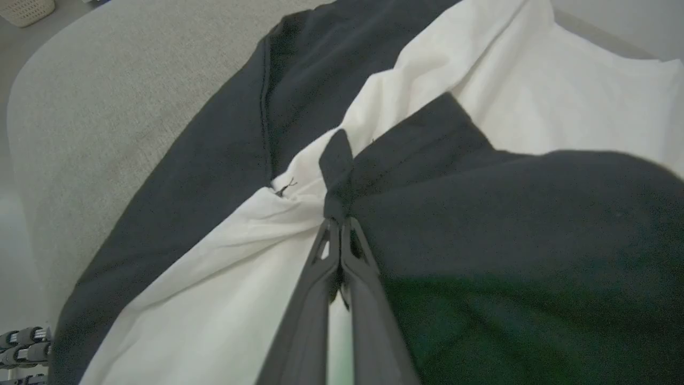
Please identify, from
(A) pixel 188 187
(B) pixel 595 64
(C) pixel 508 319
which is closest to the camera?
(C) pixel 508 319

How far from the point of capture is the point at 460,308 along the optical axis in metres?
0.111

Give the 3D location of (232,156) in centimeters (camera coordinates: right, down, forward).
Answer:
(-5.8, -1.8, 14.1)

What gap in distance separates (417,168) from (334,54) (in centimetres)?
9.5

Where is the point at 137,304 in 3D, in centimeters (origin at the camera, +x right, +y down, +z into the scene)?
(-9.7, 5.5, 12.2)

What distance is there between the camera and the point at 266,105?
15.6 cm

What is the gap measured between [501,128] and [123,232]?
0.211 meters

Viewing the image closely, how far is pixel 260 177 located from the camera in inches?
5.34

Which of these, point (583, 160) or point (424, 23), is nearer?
point (583, 160)

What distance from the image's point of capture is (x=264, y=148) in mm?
142

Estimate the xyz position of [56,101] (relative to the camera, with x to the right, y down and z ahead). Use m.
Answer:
(-0.240, -0.075, 0.209)

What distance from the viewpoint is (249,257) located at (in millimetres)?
126

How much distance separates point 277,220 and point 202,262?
0.131 feet

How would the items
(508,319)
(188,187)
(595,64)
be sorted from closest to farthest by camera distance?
(508,319), (188,187), (595,64)

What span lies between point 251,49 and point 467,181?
0.179 meters

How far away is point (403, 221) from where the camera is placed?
0.384ft

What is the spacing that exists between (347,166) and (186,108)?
0.128m

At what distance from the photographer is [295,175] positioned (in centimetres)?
12.9

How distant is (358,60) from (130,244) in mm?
167

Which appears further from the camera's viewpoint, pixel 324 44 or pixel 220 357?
pixel 324 44

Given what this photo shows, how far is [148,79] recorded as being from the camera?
198 millimetres

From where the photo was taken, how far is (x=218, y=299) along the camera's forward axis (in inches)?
4.70
